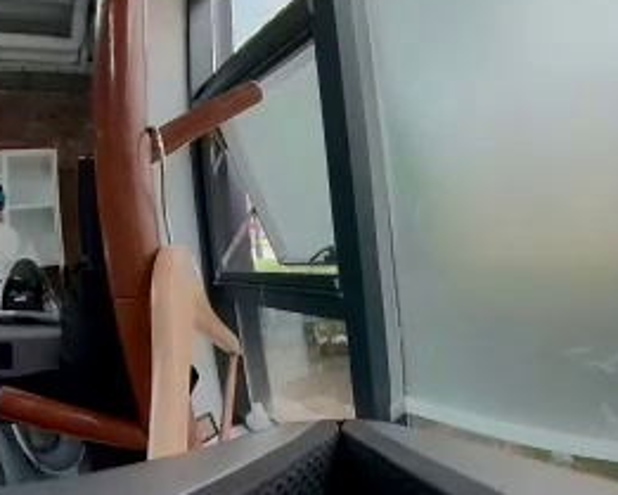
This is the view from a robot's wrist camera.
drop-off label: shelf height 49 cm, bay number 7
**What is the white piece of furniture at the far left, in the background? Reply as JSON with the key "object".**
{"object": "shelf unit"}

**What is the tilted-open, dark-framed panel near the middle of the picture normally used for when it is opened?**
Letting in fresh air

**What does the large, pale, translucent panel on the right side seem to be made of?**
Frosted glass

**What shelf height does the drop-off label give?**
49 cm

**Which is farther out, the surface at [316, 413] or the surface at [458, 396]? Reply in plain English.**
the surface at [316, 413]

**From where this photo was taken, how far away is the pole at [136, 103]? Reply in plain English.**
Somewhere near 196 mm.

